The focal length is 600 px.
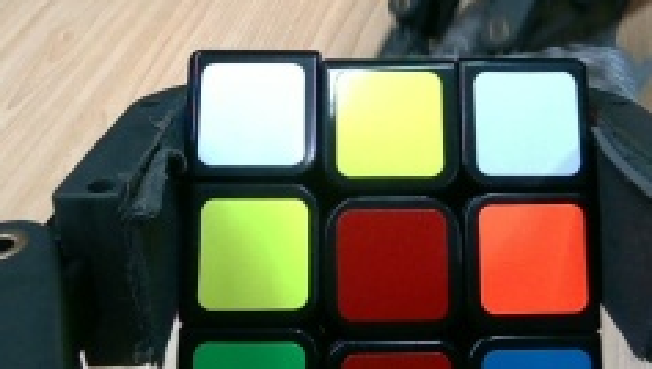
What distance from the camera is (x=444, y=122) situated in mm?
88

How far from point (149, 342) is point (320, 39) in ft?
0.870

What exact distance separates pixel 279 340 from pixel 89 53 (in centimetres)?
31.6

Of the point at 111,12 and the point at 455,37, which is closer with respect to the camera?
the point at 455,37

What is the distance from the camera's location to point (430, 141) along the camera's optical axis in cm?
8.7

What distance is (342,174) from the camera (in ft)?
0.286

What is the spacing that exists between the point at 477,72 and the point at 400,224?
0.025 meters

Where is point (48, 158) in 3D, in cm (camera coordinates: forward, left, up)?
(30.3, 14.0, 1.4)

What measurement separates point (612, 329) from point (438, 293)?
0.145 m

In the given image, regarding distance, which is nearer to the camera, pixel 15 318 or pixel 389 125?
pixel 15 318

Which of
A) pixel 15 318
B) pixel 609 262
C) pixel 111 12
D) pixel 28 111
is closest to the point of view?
pixel 15 318

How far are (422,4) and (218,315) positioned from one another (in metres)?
0.114

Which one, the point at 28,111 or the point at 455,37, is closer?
the point at 455,37

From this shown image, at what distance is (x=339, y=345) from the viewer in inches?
3.37

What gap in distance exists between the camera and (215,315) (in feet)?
0.280

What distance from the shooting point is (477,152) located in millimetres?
87

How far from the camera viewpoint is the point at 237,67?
0.090 m

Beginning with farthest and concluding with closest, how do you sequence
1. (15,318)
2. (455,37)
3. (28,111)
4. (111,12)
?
(111,12) > (28,111) > (455,37) > (15,318)

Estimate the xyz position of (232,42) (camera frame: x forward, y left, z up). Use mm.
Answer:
(336, 53, 81)

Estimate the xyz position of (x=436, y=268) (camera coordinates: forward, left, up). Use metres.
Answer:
(0.086, -0.016, -0.012)

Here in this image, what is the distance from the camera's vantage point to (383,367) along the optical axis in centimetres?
8.5

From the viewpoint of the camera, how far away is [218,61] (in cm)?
9.0

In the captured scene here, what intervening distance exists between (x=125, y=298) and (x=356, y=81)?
0.142ft
